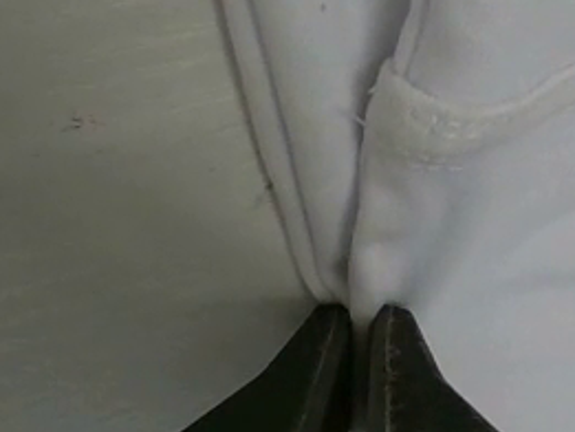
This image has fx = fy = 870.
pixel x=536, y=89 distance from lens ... 134 millimetres.
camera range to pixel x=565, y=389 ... 179 millimetres.
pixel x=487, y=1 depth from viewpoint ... 123 millimetres.
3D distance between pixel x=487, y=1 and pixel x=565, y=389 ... 93 millimetres.
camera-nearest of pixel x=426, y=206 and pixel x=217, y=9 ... Pixel x=217, y=9.
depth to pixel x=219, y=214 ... 132 millimetres.
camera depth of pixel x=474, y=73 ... 128 millimetres.
